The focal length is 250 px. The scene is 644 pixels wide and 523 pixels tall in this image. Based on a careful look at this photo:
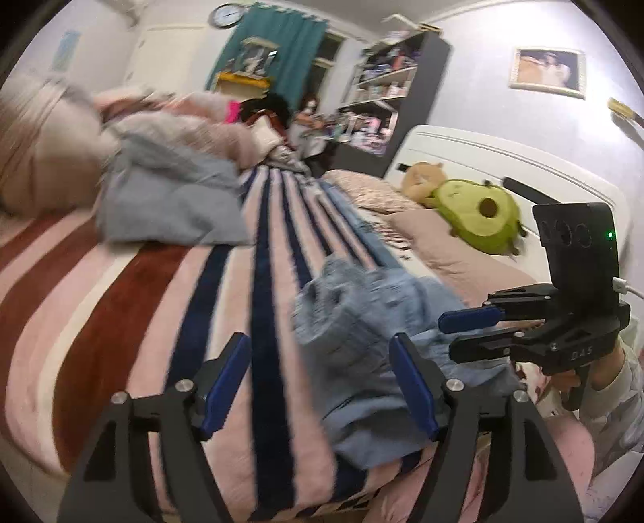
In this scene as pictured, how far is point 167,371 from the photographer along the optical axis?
0.169m

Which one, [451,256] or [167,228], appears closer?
[167,228]

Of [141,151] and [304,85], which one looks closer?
[141,151]

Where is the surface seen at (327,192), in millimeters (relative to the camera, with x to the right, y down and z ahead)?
(34, -371, 1134)

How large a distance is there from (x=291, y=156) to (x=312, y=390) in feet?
6.856

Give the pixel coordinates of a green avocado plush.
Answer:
(479, 213)

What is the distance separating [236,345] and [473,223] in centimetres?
89.7

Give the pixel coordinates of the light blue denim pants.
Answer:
[374,322]

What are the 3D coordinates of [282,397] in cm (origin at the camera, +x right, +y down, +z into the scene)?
(-3.3, 11.2, 19.6)

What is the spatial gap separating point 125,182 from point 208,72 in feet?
10.100

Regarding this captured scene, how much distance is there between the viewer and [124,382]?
0.455ft

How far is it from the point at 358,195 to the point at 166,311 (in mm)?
992

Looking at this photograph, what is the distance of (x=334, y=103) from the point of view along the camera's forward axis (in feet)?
8.731

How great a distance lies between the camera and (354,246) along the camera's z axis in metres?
0.616

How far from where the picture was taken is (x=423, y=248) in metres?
0.702

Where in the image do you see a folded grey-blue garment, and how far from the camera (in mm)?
(169, 205), 340 mm

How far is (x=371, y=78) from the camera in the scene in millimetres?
1901

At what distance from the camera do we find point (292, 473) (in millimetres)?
146

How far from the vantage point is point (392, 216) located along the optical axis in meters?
0.924

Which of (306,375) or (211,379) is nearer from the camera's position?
(211,379)
